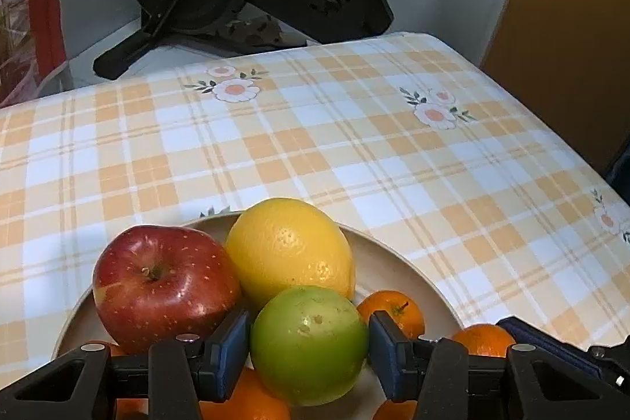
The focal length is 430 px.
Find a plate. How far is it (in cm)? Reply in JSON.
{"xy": [381, 267], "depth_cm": 22.3}
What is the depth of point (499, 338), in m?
0.148
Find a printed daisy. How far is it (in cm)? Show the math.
Location: (233, 90)
Opposite edges: (212, 90), (259, 90)
Size in the image = 259 - 212 = 47 px
Real size ~ 4.0 cm
Distance = focal length * real size / size in the image = 430 * 4.0 / 47 = 36.6 cm
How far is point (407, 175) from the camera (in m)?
0.302
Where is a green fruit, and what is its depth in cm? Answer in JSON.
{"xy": [307, 345], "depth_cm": 13.0}
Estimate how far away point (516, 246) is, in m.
0.270
